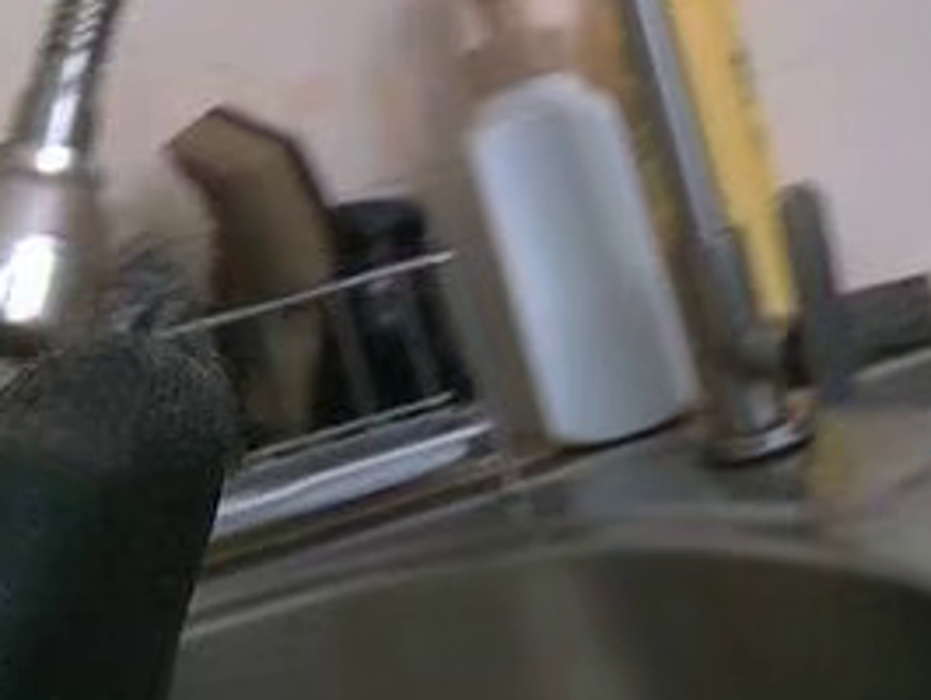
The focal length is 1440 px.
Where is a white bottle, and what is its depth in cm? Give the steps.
Location: (544, 148)
Edges: (480, 205), (634, 161)
Size in the image = √((634 - 480)² + (205 - 161)²) = 160 px
Physical size ≈ 5.8 cm
Depth = focal length × physical size / size in the image = 1440 × 5.8 / 160 = 52.2 cm
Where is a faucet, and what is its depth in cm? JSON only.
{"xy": [15, 246], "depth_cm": 29.9}
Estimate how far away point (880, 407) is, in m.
0.494
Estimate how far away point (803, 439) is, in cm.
46.8
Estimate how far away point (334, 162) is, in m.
0.565
